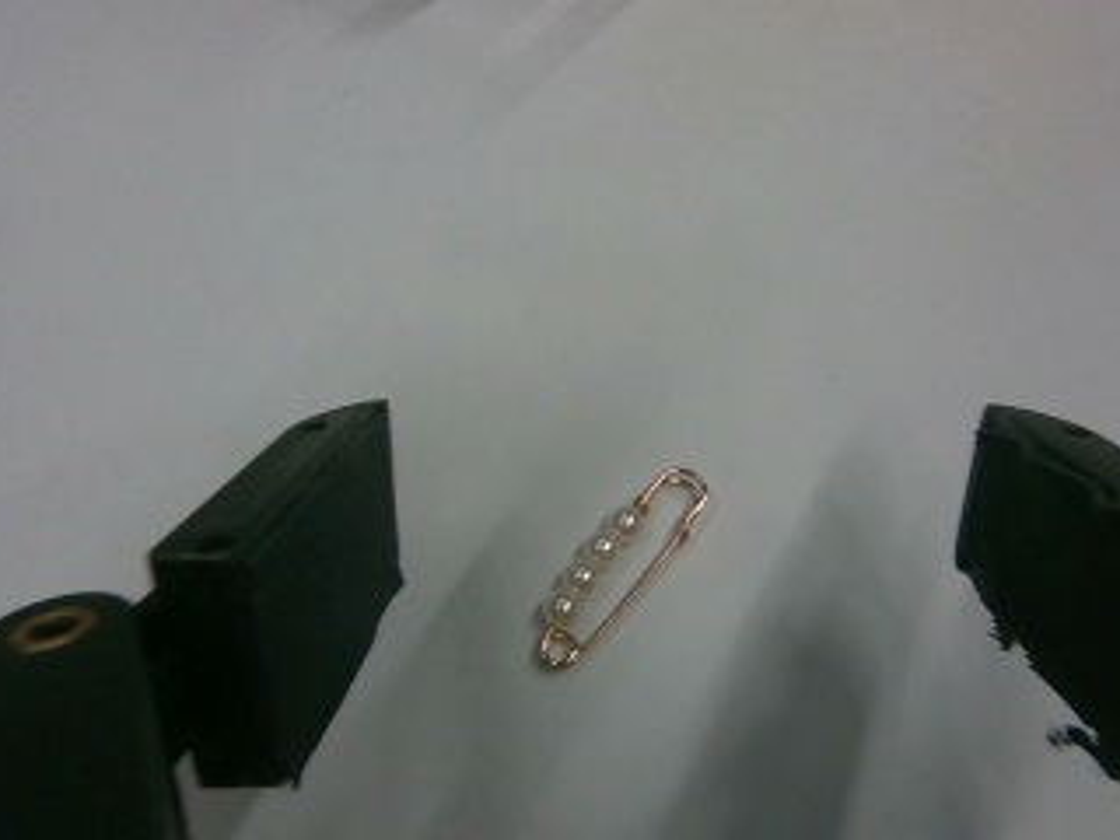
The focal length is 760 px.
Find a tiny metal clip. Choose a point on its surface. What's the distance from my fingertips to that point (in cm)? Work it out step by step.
Where the fingertips would meet: pixel (674, 470), depth ≈ 11.4 cm
Tiny metal clip: pixel (561, 649), depth ≈ 11.6 cm
Ahead = object depth − fingertip depth = 11.6 − 11.4 = 0.2 cm
Right of the fingertips ≈ -1.7 cm
Down from the fingertips ≈ 2.7 cm
Straight-line distance = √(ahead² + right² + down²) = √(0.2² + (-1.7)² + 2.7²) = 3.2 cm
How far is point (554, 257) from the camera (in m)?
0.15
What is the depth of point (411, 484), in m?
0.13
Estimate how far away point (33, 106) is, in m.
0.17
